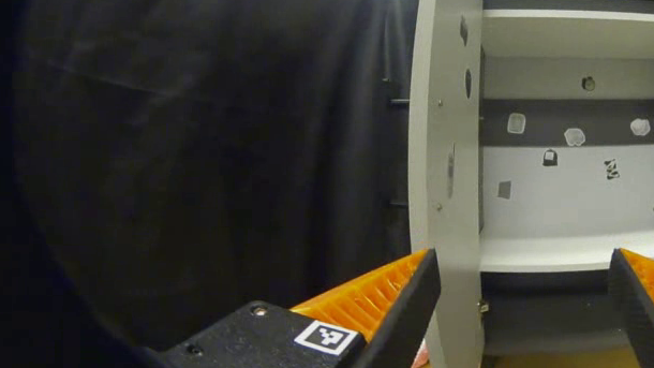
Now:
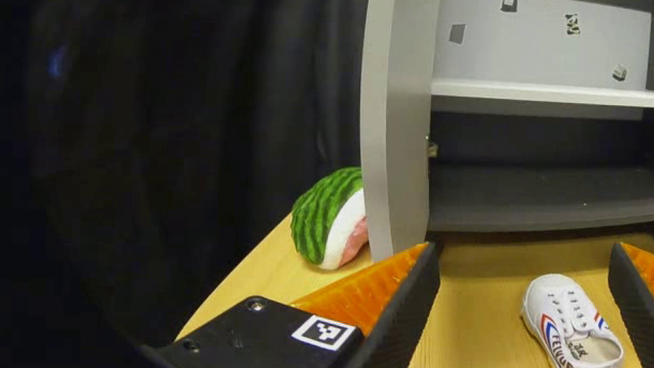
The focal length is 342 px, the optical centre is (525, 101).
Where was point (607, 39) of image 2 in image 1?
[646, 177]
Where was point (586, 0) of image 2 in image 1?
[623, 143]
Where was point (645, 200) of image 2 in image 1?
out of view
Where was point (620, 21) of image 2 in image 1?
out of view
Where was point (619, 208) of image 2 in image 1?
hidden
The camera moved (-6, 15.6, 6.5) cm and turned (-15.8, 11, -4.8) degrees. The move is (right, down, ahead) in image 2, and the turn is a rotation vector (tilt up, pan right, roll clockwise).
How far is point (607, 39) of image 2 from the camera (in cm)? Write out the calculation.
In image 1: (646, 177)
Lens distortion: too large to triangulate
Depth: about 75.4 cm
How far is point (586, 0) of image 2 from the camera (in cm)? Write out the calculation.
In image 1: (623, 143)
Lens distortion: too large to triangulate
Depth: about 71.7 cm
